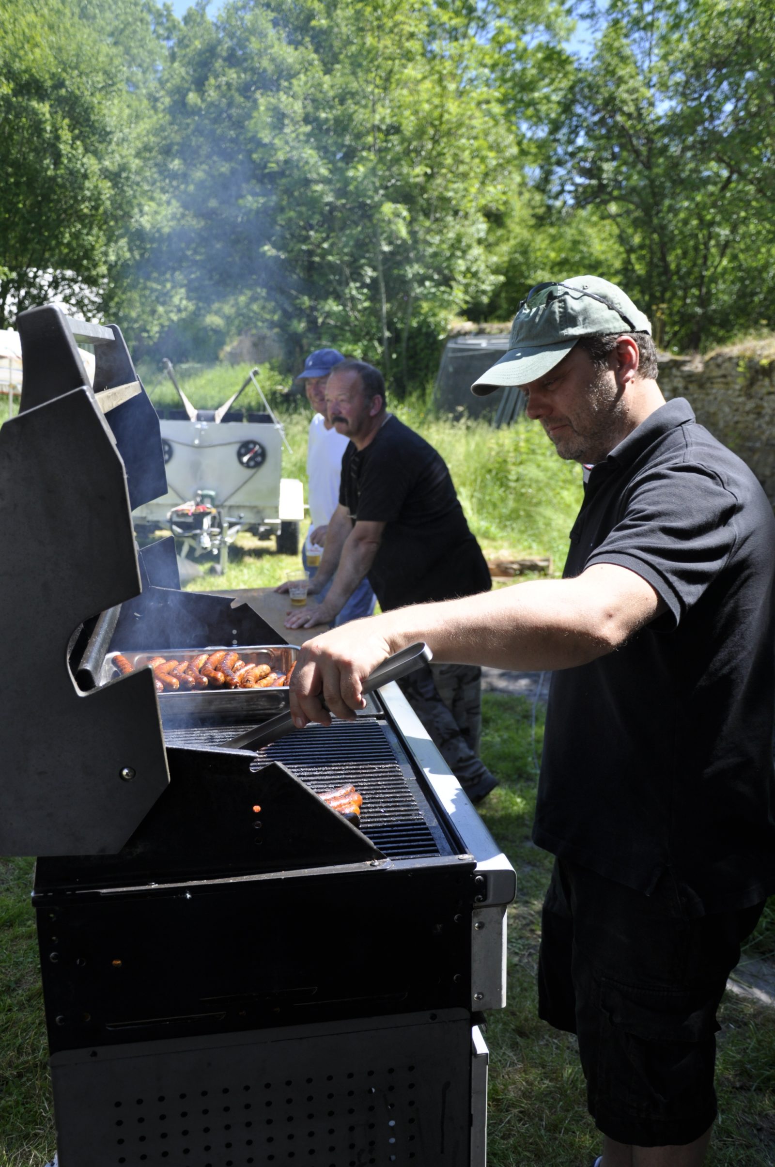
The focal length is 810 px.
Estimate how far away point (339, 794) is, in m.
1.723
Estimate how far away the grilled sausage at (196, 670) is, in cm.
244.1
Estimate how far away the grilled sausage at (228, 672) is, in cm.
244.5
